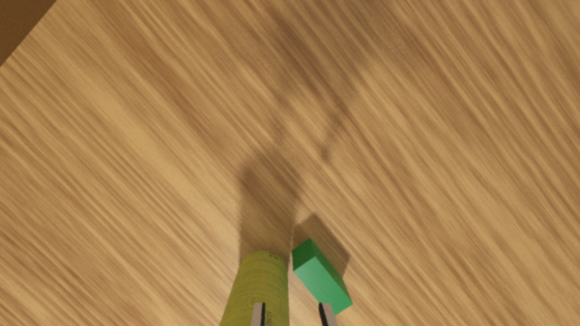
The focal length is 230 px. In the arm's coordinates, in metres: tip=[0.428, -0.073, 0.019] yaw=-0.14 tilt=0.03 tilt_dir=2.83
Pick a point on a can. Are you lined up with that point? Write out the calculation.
Can: pixel (250, 289)
Going straight down, the gripper lands at: (288, 238)
Error right in the image ~ -0.031 m
Error up in the image ~ -0.012 m
Image right, in the arm's axes = (cos(yaw), sin(yaw)) = (cos(-0.14), sin(-0.14)) = (0.990, -0.140)
Image up, in the arm's axes = (-sin(yaw), cos(yaw)) = (0.140, 0.990)
Move = error right * image right + error up * image up = -0.031 * (0.990, -0.140) + (-0.012) * (0.140, 0.990) = (-0.032, -0.008) m
Target = tip + move = (0.428, -0.073) + (-0.032, -0.008) = (0.396, -0.081) m
Length of the move = sqrt((-0.032)**2 + (-0.008)**2) = 0.033 m
Lined up (within 0.02 m)? 0.033 >= 0.02, so no
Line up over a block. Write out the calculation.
Block: pixel (320, 276)
Going straight down, the gripper lands at: (288, 238)
Error right in the image ~ 0.029 m
Error up in the image ~ -0.018 m
Image right, in the arm's axes = (cos(yaw), sin(yaw)) = (cos(-0.14), sin(-0.14)) = (0.990, -0.140)
Image up, in the arm's axes = (-sin(yaw), cos(yaw)) = (0.140, 0.990)
Move = error right * image right + error up * image up = 0.029 * (0.990, -0.140) + (-0.018) * (0.140, 0.990) = (0.026, -0.022) m
Target = tip + move = (0.428, -0.073) + (0.026, -0.022) = (0.454, -0.095) m
Length of the move = sqrt(0.026**2 + (-0.022)**2) = 0.034 m
Lined up already (within 0.02 m)? 0.034 >= 0.02, so no
